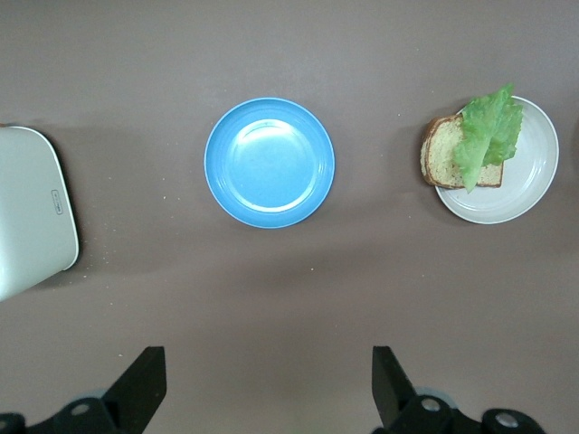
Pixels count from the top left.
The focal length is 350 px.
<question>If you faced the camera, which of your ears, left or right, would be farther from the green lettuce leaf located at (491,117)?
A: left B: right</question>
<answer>B: right</answer>
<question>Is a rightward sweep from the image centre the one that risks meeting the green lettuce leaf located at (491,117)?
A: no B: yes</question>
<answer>B: yes</answer>
